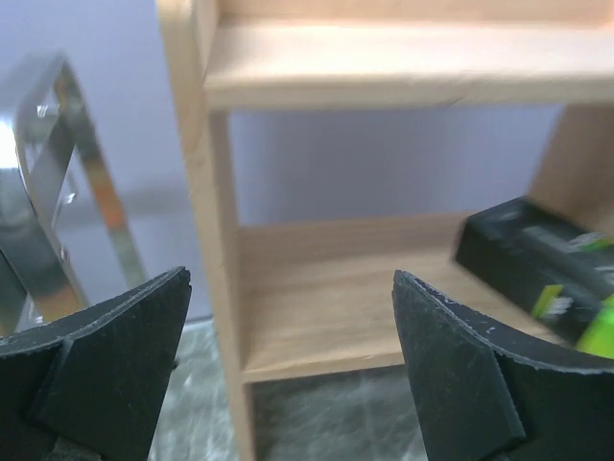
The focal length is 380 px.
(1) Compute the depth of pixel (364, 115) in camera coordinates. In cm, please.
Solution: 47.6
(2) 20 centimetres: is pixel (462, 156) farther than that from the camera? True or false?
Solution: True.
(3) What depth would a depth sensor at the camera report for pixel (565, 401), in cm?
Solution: 5.1
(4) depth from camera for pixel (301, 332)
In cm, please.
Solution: 32.0
